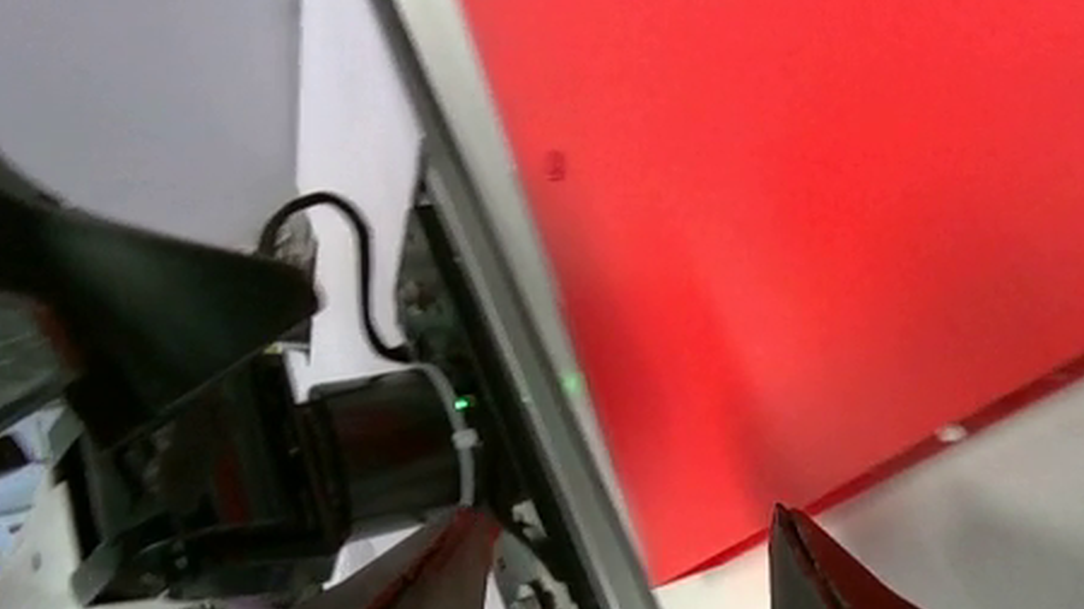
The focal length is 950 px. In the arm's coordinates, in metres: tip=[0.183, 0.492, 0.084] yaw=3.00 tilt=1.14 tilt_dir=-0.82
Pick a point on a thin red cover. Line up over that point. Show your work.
Thin red cover: pixel (885, 121)
Going straight down, the gripper lands at: (867, 479)
Offset right in the picture: about -0.001 m
Offset up in the picture: about 0.063 m
Picture right, in the arm's axes = (cos(yaw), sin(yaw)) = (cos(3.00), sin(3.00)) = (-0.990, 0.141)
Picture up, in the arm's axes = (-sin(yaw), cos(yaw)) = (-0.141, -0.990)
Move = offset right * picture right + offset up * picture up = -0.001 * (-0.990, 0.141) + 0.063 * (-0.141, -0.990) = (-0.008, -0.063) m
Target = tip + move = (0.183, 0.492) + (-0.008, -0.063) = (0.175, 0.429) m
Length of the move = sqrt((-0.008)^2 + (-0.063)^2) = 0.064 m
Lined up to begin with (within 0.02 m)? 0.064 >= 0.02, so no
